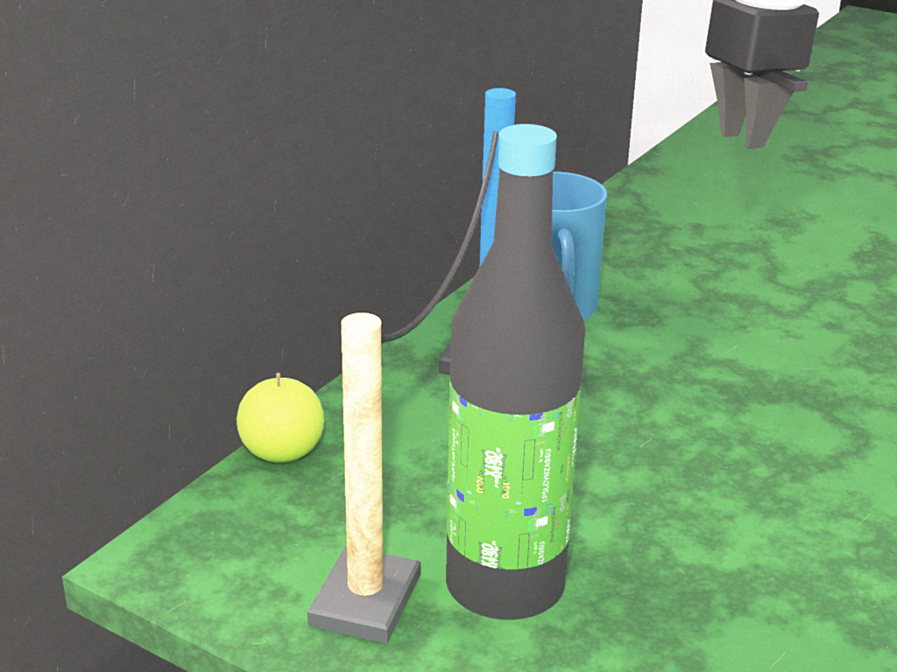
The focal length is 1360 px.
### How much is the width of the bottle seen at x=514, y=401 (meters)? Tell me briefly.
0.074 meters, roughly.

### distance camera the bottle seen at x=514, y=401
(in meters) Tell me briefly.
About 0.753 meters.

